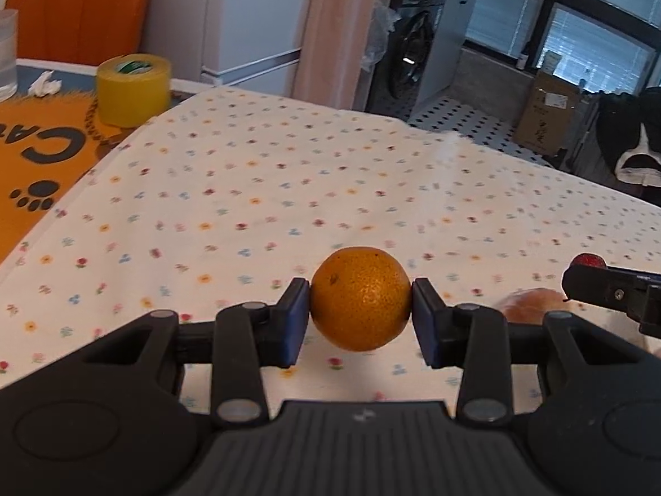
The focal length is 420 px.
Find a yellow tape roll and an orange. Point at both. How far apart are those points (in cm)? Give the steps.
Yellow tape roll: pixel (133, 85), depth ≈ 34.1 cm
Orange: pixel (359, 288), depth ≈ 13.8 cm
Offset in the image plane ≈ 24.8 cm
Depth offset = 34.1 - 13.8 = 20.3 cm
Straight-line distance = sqrt(offset in the image plane^2 + depth offset^2) = sqrt(24.8^2 + 20.3^2) = 32.0 cm
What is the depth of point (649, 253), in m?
0.378
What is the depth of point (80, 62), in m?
0.785
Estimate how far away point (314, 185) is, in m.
0.343
